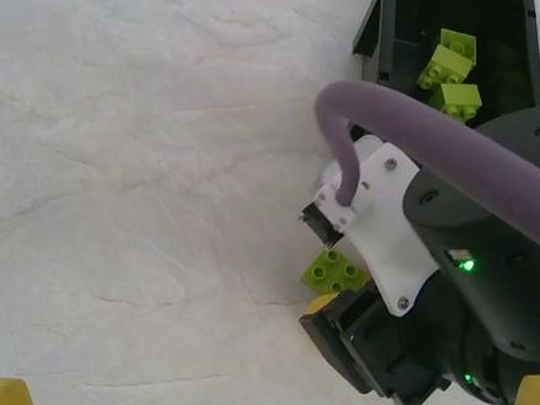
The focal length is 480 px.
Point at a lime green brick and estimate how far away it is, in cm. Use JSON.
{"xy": [460, 102], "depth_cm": 37.4}
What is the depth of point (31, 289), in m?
0.308
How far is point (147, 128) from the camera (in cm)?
36.4
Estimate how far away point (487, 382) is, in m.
0.191
